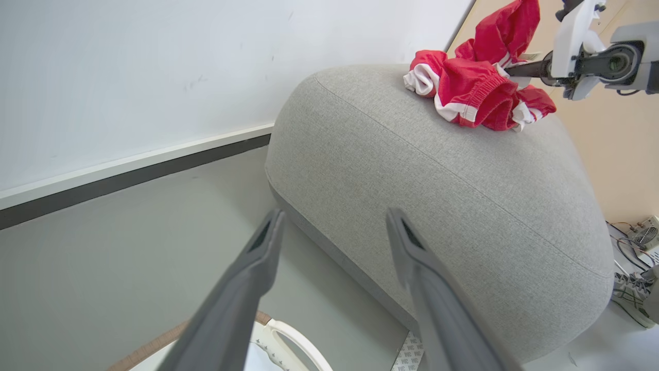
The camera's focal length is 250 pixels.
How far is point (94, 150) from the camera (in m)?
0.423
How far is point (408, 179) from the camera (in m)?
0.336
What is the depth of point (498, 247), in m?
0.298
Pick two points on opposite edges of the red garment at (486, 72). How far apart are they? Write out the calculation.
Actual span ≈ 15.1 cm
Endpoints: (469, 39), (515, 126)
Apparent span = √((515 − 469)² + (126 − 39)²) = 98 px
